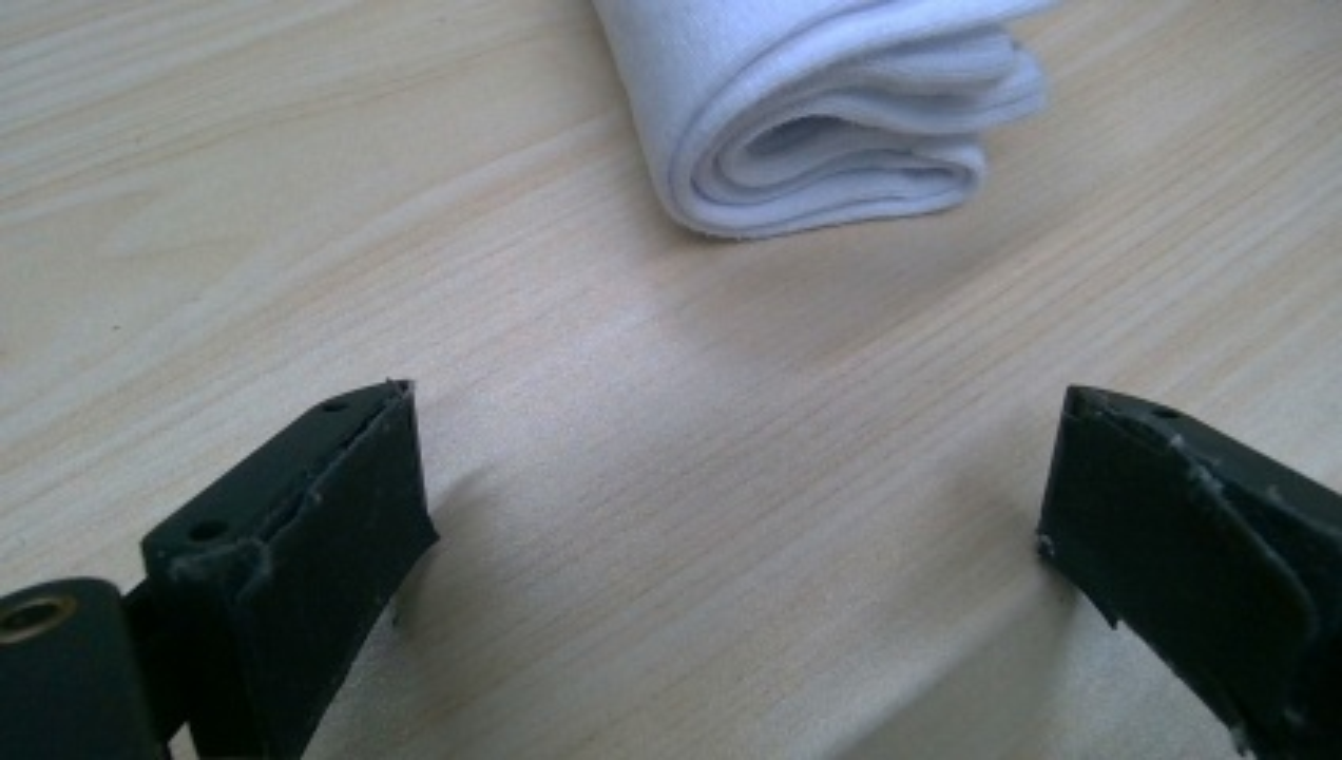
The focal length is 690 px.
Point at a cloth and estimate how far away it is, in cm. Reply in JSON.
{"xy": [824, 109], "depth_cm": 9.8}
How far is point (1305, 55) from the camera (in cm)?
14.2
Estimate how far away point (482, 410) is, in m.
0.108
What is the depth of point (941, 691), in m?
0.089
